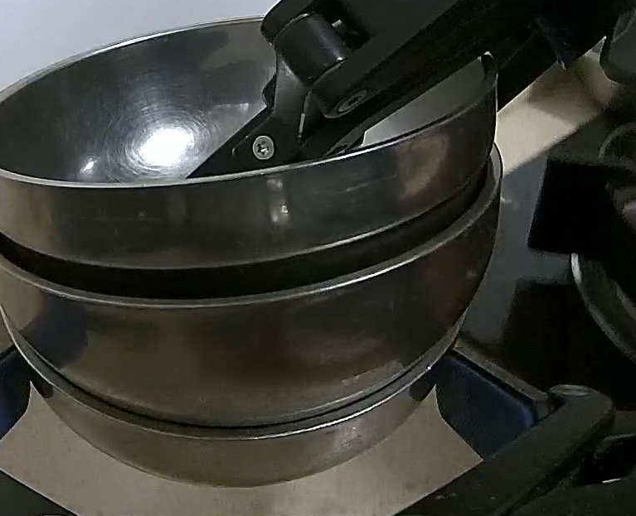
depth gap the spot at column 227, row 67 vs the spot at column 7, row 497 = 11cm
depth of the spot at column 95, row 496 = 22cm
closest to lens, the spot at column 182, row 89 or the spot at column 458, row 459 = the spot at column 182, row 89
